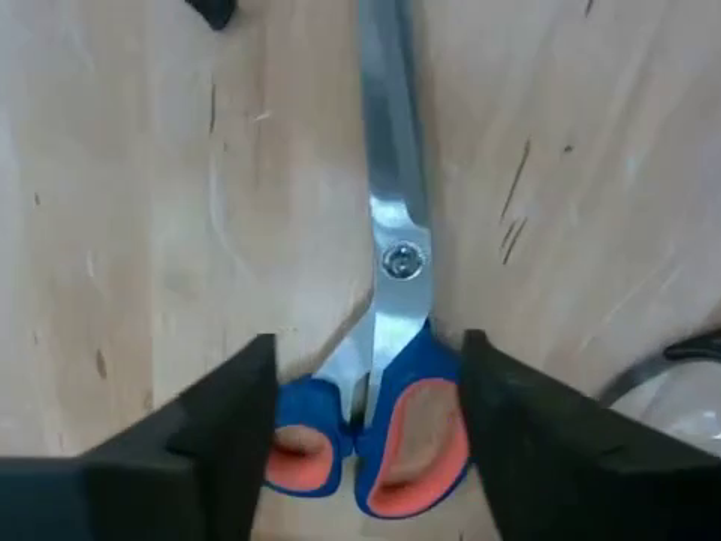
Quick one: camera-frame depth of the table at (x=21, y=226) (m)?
Approx. 0.137 metres
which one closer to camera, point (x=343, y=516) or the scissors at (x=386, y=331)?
The scissors at (x=386, y=331)
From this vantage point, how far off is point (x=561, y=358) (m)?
Approx. 0.170 metres
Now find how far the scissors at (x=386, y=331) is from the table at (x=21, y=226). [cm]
Approx. 11.4 centimetres
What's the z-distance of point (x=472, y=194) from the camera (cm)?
Approx. 13.9 centimetres
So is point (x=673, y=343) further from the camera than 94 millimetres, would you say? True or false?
True
